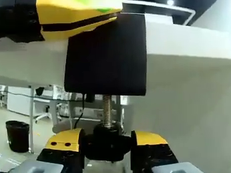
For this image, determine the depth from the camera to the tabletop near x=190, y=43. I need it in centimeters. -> Somewhere near 8.8 centimeters.
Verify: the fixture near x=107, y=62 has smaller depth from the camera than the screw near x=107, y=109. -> Yes
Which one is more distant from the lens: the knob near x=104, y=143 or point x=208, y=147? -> Point x=208, y=147 is further away.
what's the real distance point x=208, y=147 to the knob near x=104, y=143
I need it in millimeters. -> approx 147 millimeters
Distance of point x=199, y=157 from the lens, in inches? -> Approximately 6.4 inches.
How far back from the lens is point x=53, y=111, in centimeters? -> It's about 96.7 centimeters away.
